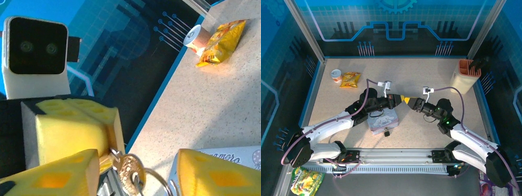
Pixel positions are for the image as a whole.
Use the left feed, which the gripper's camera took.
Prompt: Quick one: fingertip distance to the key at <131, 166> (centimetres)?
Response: 0.9 centimetres

